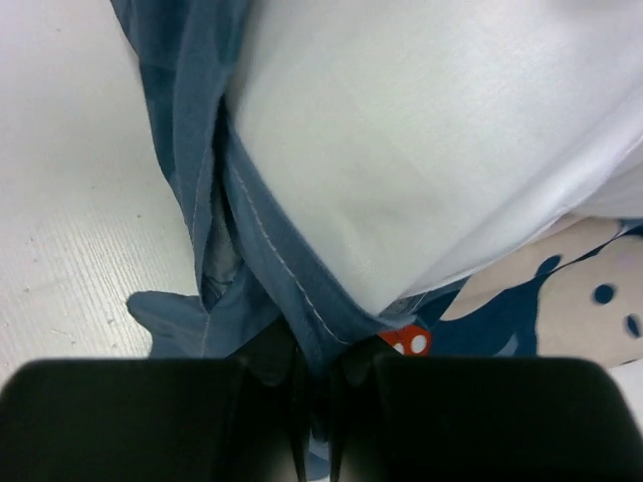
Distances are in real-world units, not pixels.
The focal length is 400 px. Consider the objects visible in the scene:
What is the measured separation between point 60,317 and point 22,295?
3.0cm

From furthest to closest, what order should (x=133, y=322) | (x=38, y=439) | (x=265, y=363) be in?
(x=133, y=322) → (x=265, y=363) → (x=38, y=439)

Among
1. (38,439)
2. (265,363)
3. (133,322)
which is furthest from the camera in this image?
(133,322)

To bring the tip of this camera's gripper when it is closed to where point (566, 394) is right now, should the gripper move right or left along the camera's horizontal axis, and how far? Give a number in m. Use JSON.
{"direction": "right", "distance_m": 0.020}

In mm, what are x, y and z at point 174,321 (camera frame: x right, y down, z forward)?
(-93, 54, 256)

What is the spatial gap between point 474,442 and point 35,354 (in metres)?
0.313

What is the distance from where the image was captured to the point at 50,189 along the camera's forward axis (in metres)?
0.281

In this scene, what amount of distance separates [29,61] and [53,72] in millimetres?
19

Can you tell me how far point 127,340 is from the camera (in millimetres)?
271

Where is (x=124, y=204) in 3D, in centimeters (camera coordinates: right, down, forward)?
(-14.1, -2.6, 28.6)

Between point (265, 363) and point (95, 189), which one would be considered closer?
point (265, 363)

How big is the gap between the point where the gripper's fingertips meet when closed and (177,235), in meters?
0.174

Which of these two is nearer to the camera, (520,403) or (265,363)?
(520,403)

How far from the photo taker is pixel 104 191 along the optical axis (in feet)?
0.939

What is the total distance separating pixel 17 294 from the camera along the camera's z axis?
266 mm

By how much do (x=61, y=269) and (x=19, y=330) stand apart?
0.155ft

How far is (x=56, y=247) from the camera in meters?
0.275

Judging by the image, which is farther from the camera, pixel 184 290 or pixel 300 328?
pixel 184 290

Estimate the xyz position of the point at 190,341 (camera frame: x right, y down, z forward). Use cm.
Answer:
(-8.1, 6.5, 25.2)

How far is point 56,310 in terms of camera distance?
10.56 inches

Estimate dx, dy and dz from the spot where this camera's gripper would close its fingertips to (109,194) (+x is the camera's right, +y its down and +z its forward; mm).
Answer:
(-152, -54, 137)

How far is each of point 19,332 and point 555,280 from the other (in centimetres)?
39.6

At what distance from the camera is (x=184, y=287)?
0.927 feet

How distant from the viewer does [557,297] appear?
312mm

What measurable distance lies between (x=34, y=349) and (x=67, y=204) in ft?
0.333

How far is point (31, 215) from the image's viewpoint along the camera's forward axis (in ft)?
0.906

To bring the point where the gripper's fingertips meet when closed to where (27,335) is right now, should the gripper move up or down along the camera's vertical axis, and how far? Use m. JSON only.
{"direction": "down", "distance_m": 0.044}
